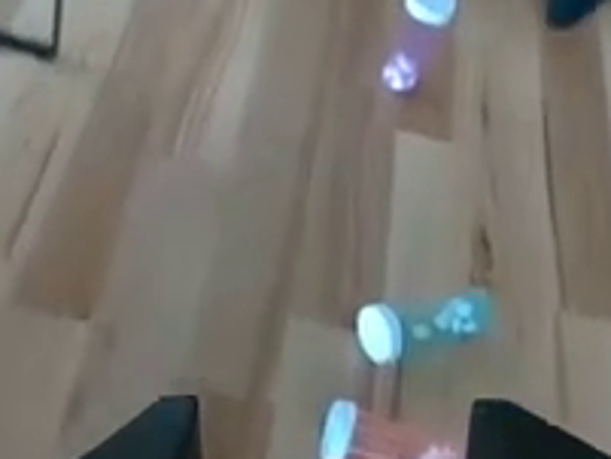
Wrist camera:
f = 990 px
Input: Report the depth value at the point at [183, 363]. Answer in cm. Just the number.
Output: 43.5
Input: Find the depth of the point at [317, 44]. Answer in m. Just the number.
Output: 0.594
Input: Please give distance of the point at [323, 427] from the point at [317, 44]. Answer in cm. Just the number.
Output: 25.5
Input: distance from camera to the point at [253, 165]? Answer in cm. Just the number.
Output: 52.0
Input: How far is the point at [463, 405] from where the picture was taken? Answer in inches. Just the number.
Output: 18.0
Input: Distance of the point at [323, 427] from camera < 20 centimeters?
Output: No.
